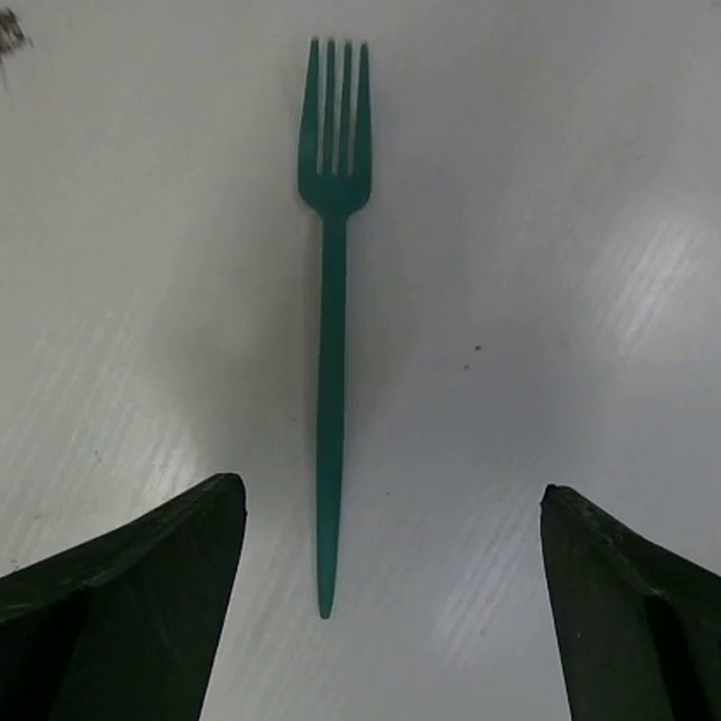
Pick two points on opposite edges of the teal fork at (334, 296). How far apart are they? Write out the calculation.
Physical size ~ 17.5 cm
Edges: (334, 42), (334, 592)
Apparent size = 592 - 42 = 550 px
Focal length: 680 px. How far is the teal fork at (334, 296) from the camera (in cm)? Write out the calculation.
Distance = focal length * physical size / apparent size = 680 * 17.5 / 550 = 21.6 cm
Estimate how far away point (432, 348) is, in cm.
22.2
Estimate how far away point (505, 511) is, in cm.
23.4
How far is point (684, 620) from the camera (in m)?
0.07
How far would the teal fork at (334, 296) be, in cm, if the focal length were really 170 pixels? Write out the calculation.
Distance = focal length * physical size / apparent size = 170 * 17.5 / 550 = 5.4 cm
